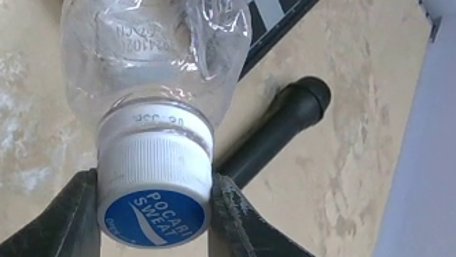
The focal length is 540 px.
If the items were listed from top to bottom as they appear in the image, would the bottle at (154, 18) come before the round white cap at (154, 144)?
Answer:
yes
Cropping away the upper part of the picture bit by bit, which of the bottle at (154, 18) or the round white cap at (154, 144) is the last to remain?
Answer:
the round white cap
